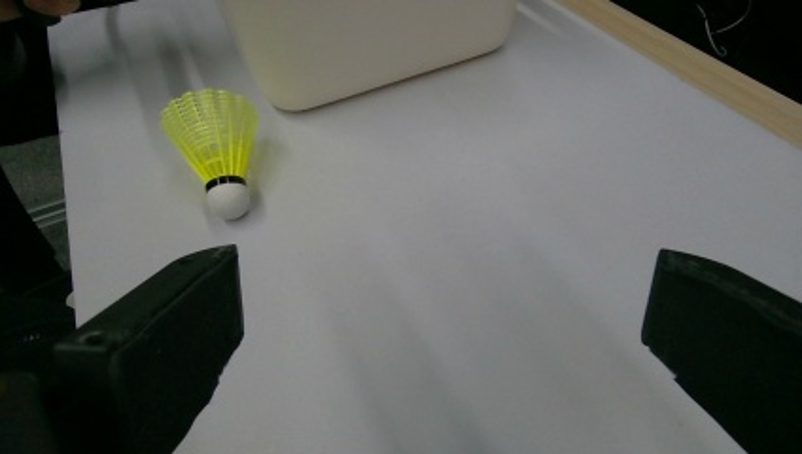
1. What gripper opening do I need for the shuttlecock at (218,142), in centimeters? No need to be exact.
5 cm
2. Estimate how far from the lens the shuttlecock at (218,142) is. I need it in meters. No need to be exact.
0.27 m
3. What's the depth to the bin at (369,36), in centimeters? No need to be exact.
31 cm
